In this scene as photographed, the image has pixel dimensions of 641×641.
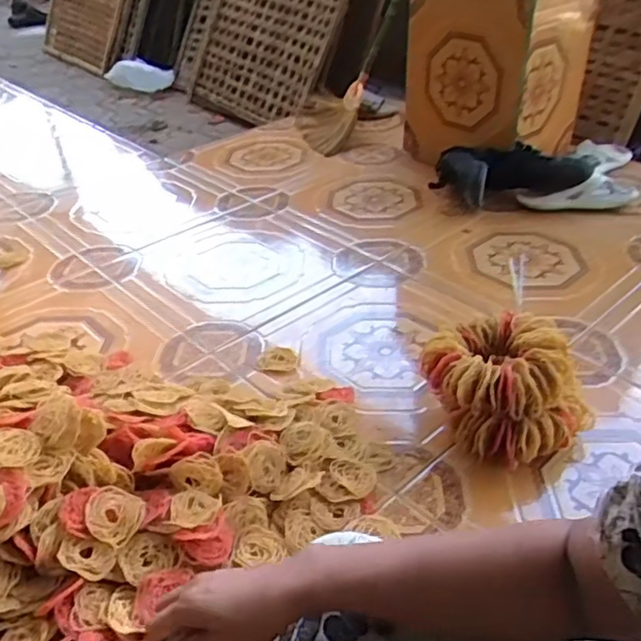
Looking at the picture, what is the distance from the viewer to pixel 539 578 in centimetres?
45.9

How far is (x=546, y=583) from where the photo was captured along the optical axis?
45.7cm

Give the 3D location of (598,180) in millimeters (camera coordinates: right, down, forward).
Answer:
(599, -302, 1385)

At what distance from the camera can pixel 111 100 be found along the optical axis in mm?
2583

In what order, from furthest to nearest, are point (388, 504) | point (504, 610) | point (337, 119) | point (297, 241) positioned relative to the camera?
point (337, 119), point (297, 241), point (388, 504), point (504, 610)

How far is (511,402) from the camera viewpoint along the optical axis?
776mm

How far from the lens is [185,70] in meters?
2.421

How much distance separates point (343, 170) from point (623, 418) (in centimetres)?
95.5

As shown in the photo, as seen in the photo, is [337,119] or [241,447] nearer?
[241,447]

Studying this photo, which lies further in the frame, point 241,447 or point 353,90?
point 353,90

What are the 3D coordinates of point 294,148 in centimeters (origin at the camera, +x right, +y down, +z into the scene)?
(-7.1, -47.2, 175.9)

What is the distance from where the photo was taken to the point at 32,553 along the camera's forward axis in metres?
0.673

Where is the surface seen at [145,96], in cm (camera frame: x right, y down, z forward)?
(-70.3, -90.2, 258.5)

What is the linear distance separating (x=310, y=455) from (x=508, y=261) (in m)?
0.640

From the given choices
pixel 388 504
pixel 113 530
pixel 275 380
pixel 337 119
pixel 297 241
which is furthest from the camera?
pixel 337 119

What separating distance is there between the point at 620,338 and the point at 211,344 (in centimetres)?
66.4

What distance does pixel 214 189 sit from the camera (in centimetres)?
160.5

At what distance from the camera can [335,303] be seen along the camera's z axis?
1153mm

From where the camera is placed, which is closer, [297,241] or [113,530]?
[113,530]

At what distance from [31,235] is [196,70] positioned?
1193 mm

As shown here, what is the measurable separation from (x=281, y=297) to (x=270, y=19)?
1.362m

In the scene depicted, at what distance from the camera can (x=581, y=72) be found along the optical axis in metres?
1.655

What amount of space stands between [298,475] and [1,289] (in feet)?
2.615
